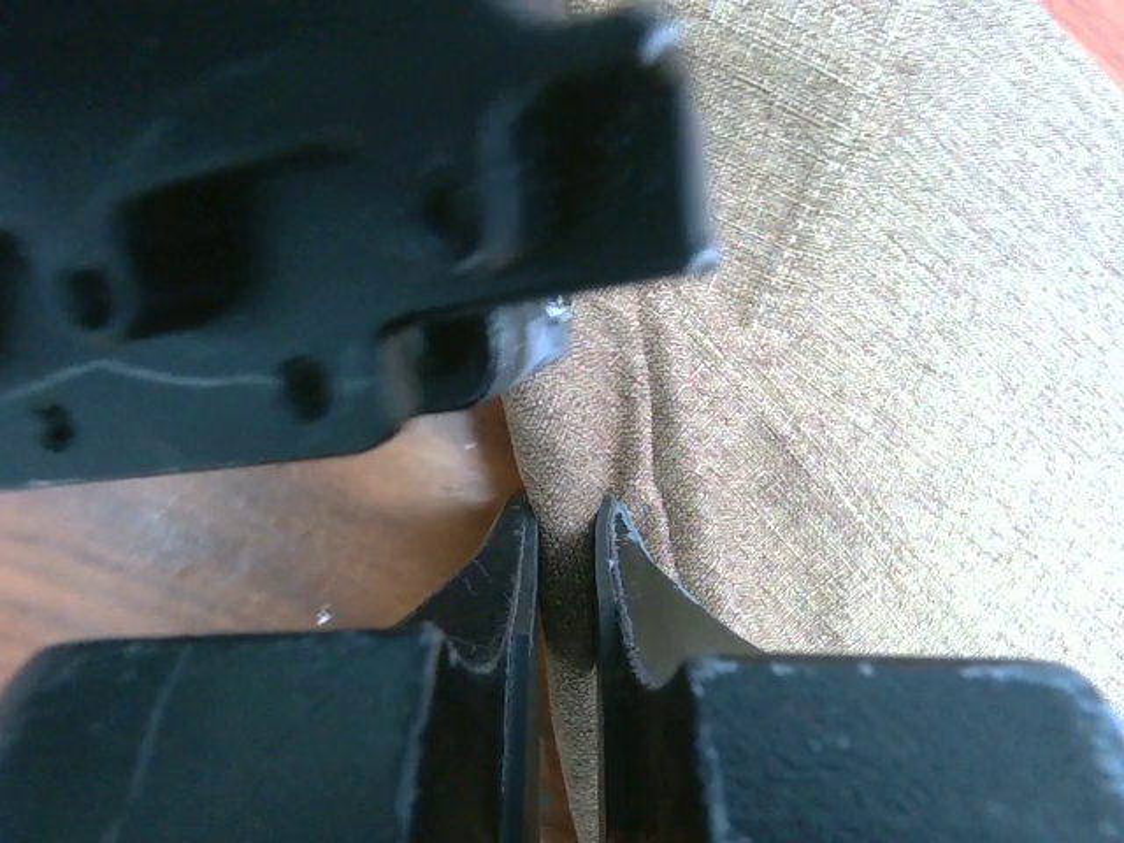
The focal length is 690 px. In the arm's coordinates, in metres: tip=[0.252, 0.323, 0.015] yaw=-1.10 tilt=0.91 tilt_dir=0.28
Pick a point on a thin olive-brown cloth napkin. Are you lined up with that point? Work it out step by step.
Thin olive-brown cloth napkin: pixel (856, 431)
Where the gripper would land if it went straight down: (563, 512)
Gap right in the image ≈ 0.075 m
Gap up in the image ≈ 0.019 m
Image right, in the arm's axes = (cos(yaw), sin(yaw)) = (cos(-1.10), sin(-1.10)) = (0.454, -0.891)
Image up, in the arm's axes = (-sin(yaw), cos(yaw)) = (0.891, 0.454)
Move = gap right × image right + gap up × image up = 0.075 × (0.454, -0.891) + 0.019 × (0.891, 0.454) = (0.051, -0.058) m
Goal = tip + move = (0.252, 0.323) + (0.051, -0.058) = (0.303, 0.265) m
Distance to move = √(0.051² + (-0.058)²) = 0.077 m
Lined up (within 0.02 m)? 0.077 ≥ 0.02, so no
